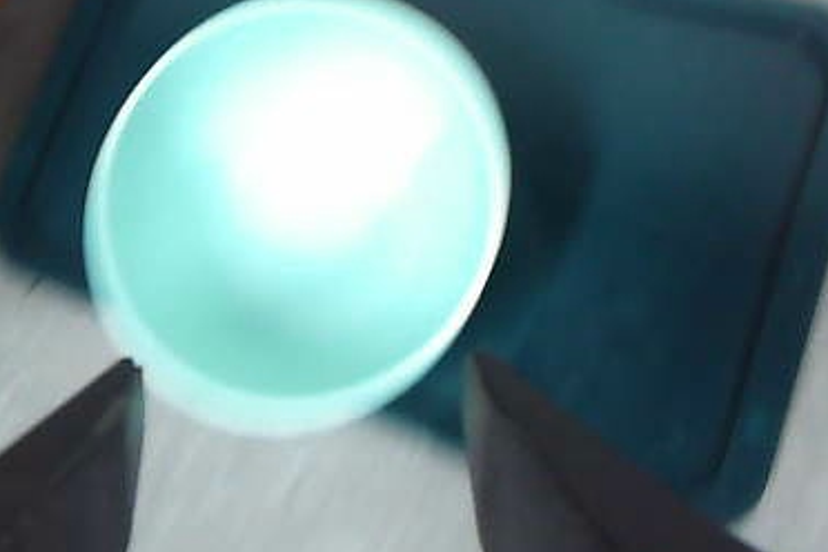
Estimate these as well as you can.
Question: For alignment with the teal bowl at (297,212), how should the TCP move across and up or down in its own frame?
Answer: Left: 0.1 centimetres, then down: 7.1 centimetres.

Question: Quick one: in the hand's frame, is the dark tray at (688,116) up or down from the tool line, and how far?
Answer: Down: 3.1 centimetres.

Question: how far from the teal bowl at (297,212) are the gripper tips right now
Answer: 21.5 centimetres.

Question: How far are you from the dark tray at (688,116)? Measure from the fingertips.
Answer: 22.6 centimetres.

